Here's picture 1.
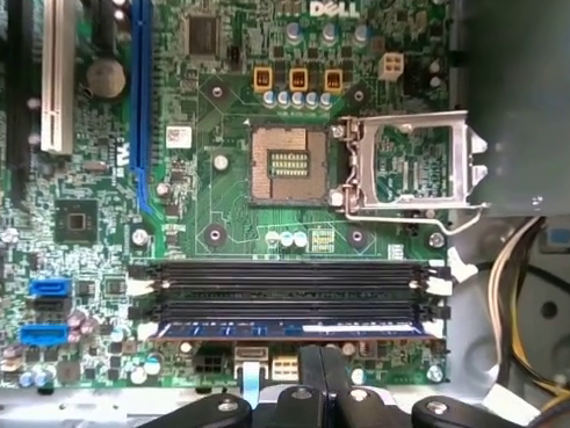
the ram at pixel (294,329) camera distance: 223 millimeters
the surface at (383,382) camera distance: 244 millimeters
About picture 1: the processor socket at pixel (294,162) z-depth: 241 millimeters
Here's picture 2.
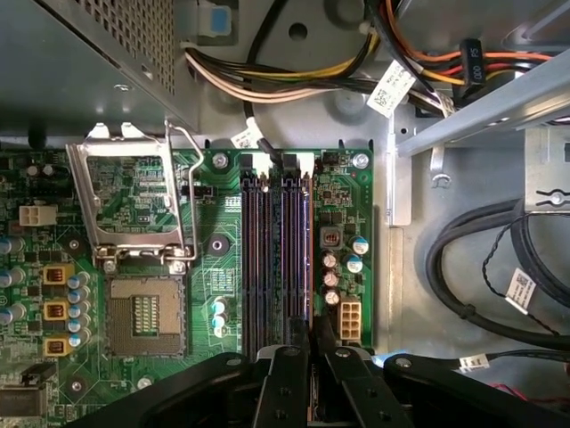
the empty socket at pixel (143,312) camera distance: 182 millimeters
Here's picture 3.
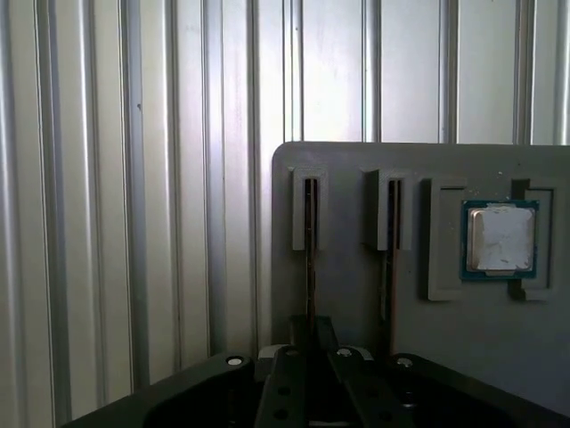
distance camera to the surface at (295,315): 167 millimeters
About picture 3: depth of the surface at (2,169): 170 millimeters
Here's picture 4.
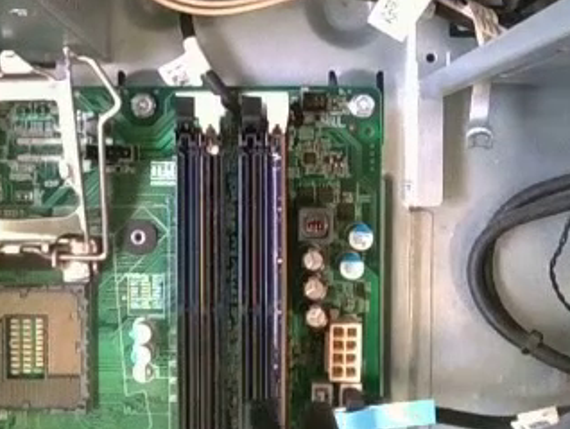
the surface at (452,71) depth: 195 millimeters
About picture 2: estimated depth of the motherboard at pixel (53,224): 179 millimeters
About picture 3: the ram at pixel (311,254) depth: 163 millimeters
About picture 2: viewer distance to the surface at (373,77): 181 millimeters
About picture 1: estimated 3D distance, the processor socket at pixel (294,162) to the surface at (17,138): 140 millimeters
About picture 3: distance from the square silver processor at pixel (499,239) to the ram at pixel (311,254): 86 millimeters
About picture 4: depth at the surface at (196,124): 218 millimeters
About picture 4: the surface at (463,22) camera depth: 231 millimeters
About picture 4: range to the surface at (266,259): 228 millimeters
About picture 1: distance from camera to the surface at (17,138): 230 millimeters
